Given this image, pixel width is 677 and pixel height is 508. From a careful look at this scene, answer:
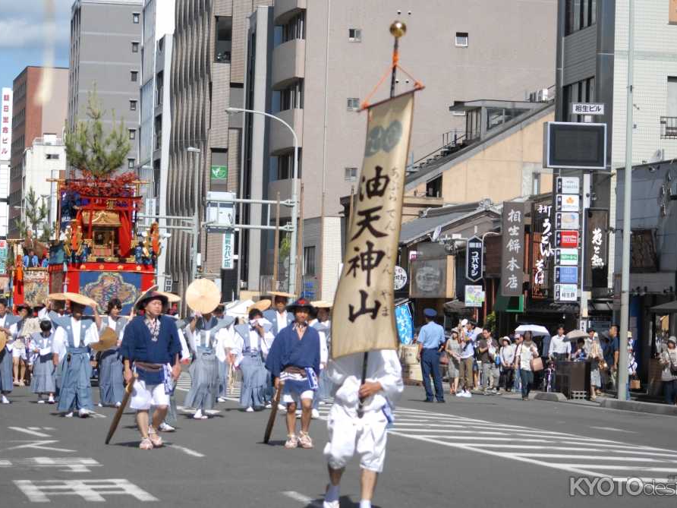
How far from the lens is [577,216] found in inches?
1392

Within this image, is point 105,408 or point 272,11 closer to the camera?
point 105,408

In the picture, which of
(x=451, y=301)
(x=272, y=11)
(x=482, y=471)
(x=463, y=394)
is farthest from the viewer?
(x=272, y=11)

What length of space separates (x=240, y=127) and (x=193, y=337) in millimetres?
55618

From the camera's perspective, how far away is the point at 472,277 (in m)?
44.5

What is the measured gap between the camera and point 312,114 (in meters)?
64.9

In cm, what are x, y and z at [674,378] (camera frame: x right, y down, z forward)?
(773, 287, 2811)

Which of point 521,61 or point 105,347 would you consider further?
point 521,61

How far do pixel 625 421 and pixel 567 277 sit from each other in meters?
12.1

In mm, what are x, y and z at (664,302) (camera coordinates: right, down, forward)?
(9412, 1402, 35241)

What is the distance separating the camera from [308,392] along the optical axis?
14.9 metres

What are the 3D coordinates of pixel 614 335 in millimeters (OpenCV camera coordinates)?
(7534, 2218, 33324)

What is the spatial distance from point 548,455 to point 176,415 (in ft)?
21.0

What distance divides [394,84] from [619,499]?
13.3 feet

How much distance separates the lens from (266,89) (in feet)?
230

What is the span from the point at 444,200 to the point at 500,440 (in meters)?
40.4

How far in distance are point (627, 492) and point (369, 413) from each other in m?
3.11

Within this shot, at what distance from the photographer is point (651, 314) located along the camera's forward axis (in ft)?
118

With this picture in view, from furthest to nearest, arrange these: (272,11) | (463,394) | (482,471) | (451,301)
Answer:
(272,11)
(451,301)
(463,394)
(482,471)

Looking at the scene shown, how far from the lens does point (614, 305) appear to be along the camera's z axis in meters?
37.5

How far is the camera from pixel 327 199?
213ft

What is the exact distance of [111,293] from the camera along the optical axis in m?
33.4
